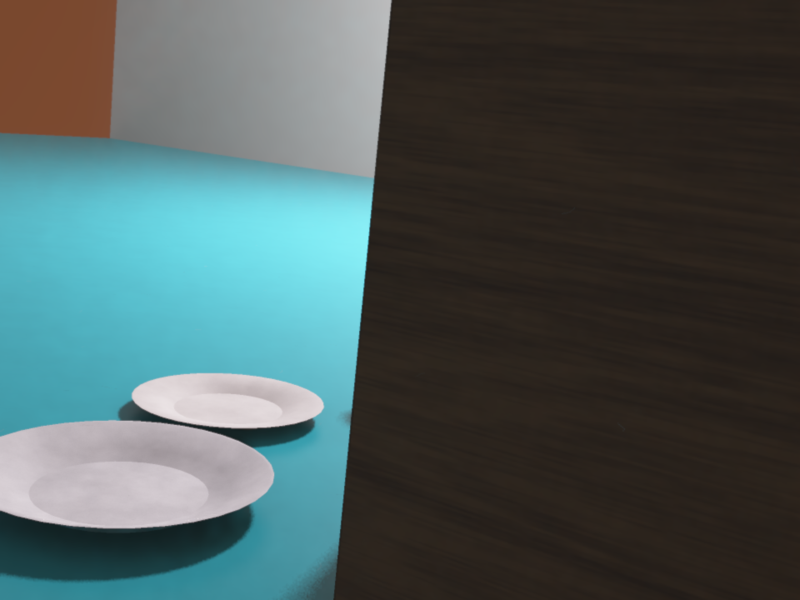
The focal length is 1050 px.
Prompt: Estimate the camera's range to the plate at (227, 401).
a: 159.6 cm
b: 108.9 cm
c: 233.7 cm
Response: b

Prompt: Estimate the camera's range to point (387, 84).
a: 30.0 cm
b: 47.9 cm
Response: b

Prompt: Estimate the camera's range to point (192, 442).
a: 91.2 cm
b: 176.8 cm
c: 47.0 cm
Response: a

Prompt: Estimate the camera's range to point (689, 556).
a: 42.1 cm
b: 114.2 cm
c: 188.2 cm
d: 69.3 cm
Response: a

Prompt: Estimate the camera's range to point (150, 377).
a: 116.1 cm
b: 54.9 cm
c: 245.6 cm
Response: a

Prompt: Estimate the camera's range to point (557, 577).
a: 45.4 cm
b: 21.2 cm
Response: a

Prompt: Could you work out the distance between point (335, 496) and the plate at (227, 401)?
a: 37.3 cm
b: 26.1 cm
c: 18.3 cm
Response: b

